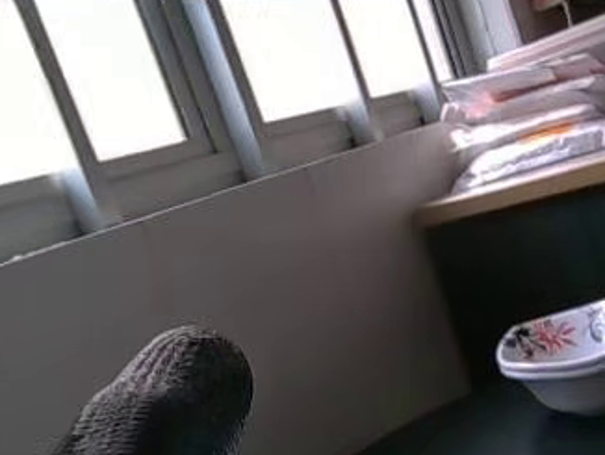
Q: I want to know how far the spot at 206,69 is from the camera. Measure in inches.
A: Maybe 30 in.
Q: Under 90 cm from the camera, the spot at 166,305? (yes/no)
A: yes
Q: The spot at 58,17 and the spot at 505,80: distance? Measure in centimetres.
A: Best guess: 47 cm.
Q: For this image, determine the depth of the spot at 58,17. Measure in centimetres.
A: Looks like 68 cm.
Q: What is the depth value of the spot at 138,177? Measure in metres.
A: About 0.69 m from the camera.
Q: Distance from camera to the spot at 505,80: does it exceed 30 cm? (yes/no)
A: yes
